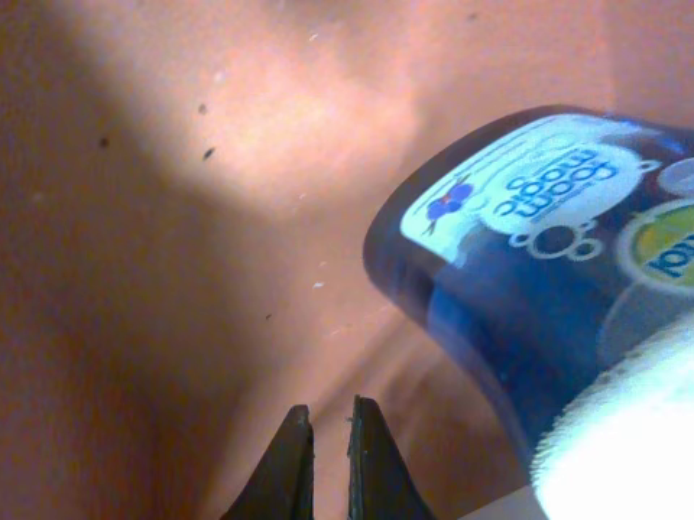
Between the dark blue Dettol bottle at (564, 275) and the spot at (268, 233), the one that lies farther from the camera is the spot at (268, 233).
